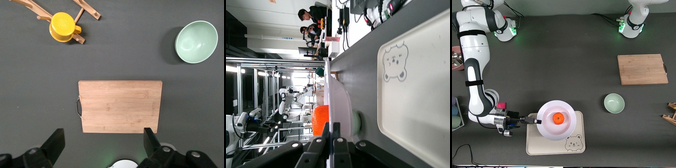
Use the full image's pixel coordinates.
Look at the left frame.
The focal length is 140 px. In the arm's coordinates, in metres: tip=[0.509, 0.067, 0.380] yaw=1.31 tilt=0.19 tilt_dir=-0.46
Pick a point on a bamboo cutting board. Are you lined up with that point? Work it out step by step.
Bamboo cutting board: at (120, 106)
Spot straight below the gripper: (114, 74)
Gap right in the picture ≈ 0.024 m
Gap up in the picture ≈ -0.131 m
Picture right, in the arm's axes = (cos(yaw), sin(yaw)) = (cos(1.31), sin(1.31)) = (0.258, 0.966)
Picture up, in the arm's axes = (-sin(yaw), cos(yaw)) = (-0.966, 0.258)
Move = gap right × picture right + gap up × picture up = 0.024 × (0.258, 0.966) + (-0.131) × (-0.966, 0.258) = (0.133, -0.011) m
Goal = tip + move = (0.509, 0.067) + (0.133, -0.011) = (0.642, 0.056) m
Distance to move = √(0.133² + (-0.011)²) = 0.133 m
Lined up (within 0.02 m)? 0.133 ≥ 0.02, so no
